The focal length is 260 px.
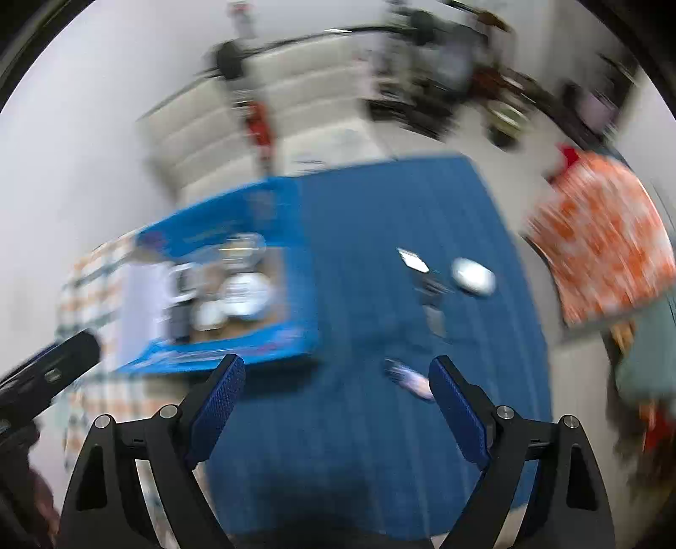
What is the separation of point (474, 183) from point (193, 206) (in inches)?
20.52

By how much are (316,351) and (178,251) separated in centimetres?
32.9

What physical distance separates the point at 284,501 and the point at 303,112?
1.251 meters

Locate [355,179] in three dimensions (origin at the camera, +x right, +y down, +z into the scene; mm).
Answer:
(39, -207, 472)

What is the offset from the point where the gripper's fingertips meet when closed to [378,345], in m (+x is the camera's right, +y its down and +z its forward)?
(0.060, 0.047, 0.234)

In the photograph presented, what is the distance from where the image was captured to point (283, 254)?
0.431 meters

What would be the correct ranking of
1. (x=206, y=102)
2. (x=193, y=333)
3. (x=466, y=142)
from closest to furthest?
(x=193, y=333) → (x=206, y=102) → (x=466, y=142)

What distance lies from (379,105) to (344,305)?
5.834 feet

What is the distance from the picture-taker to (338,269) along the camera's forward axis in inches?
16.27

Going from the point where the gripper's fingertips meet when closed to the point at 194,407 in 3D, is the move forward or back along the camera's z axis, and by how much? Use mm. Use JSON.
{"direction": "back", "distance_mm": 55}

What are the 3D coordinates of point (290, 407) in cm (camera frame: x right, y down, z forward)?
(-6.7, 17.9, 35.1)

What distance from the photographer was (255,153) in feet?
3.348

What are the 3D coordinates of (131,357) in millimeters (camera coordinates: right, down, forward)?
(-345, 120, 327)

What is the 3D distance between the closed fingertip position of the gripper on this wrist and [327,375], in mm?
248

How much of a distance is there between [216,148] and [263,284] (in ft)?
3.080

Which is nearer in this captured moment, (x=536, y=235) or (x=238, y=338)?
(x=238, y=338)

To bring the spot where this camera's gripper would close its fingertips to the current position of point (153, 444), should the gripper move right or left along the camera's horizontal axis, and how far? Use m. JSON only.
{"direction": "left", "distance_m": 0.056}

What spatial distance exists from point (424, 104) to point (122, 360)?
1.862 metres

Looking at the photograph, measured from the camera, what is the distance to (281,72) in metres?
0.740

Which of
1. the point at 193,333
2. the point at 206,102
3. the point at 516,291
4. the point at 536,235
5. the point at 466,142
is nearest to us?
the point at 516,291

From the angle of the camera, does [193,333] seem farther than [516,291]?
Yes

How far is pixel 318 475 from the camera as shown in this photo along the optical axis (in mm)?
308

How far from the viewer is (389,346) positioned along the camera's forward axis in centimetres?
36.0

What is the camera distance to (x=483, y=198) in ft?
1.364

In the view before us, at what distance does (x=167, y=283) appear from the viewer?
1.432ft

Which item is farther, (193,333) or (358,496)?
(193,333)

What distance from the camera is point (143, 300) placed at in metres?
0.386
